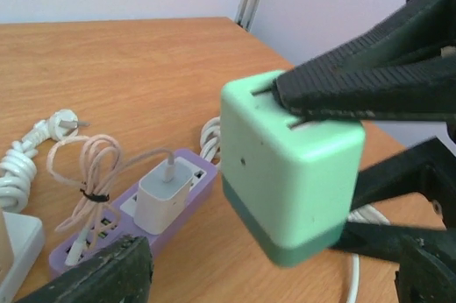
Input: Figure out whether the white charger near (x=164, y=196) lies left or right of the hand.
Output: Left, as far as I can tell.
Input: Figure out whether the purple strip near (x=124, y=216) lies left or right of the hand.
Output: Left, as far as I can tell.
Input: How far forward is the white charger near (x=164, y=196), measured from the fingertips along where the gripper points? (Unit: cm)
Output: Close to 12.7 centimetres.
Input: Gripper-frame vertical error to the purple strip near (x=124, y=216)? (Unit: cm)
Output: It's 10.1 centimetres down.
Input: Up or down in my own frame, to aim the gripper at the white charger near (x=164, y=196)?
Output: Go down.
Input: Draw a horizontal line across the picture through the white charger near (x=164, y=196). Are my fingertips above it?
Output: No.
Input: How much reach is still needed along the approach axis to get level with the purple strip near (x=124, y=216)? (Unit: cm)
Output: 14.0 centimetres from the fingertips.
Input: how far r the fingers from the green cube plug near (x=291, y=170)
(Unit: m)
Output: 0.031 metres from the fingertips.
